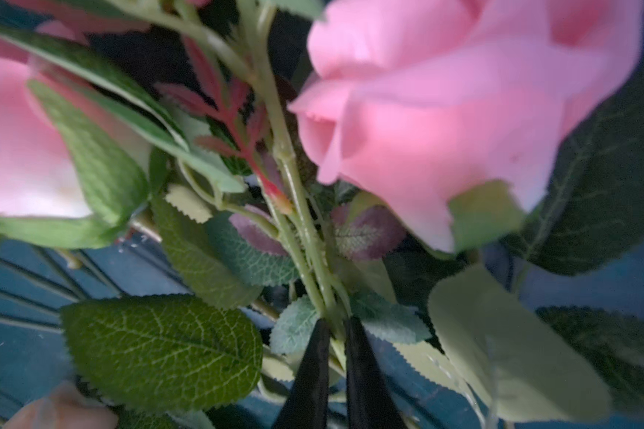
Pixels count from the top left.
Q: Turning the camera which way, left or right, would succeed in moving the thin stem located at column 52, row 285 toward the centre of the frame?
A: left
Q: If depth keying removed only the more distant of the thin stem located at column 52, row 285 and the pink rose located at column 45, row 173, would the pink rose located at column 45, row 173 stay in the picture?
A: yes
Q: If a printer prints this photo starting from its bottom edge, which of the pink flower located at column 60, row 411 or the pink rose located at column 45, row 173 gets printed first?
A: the pink flower
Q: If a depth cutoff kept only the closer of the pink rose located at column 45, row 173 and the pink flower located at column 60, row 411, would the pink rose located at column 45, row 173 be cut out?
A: no
